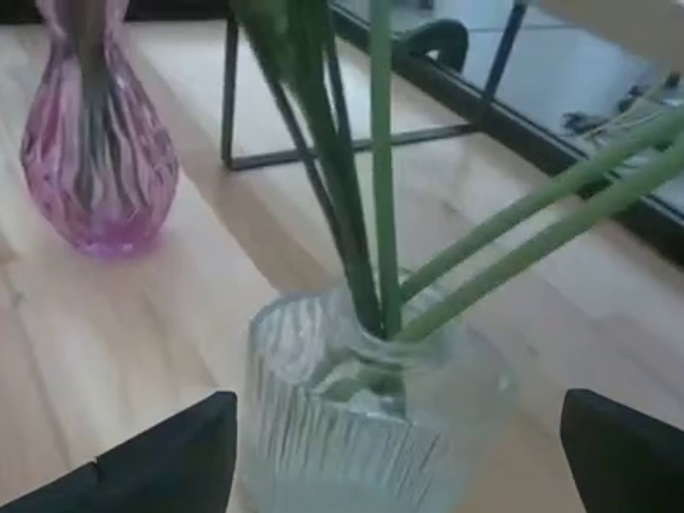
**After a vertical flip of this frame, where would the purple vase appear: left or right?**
left

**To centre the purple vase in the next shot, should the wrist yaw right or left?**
left

